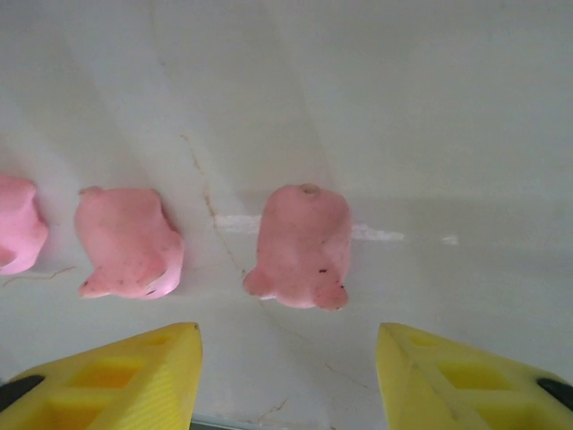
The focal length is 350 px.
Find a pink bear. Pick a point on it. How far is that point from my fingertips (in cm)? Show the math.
Where the fingertips would meet: pixel (289, 340), depth ~ 9.4 cm
Pink bear: pixel (303, 245), depth ~ 11.1 cm
Forward = object depth - fingertip depth = 11.1 - 9.4 = 1.7 cm
Right of the fingertips ~ 0.4 cm
Down from the fingertips ~ -2.4 cm
Total distance = sqrt(forward**2 + right**2 + down**2) = sqrt(1.7**2 + 0.4**2 + (-2.4)**2) = 3.0 cm
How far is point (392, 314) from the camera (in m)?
0.14
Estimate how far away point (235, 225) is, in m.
0.14
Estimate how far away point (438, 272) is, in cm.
12.7
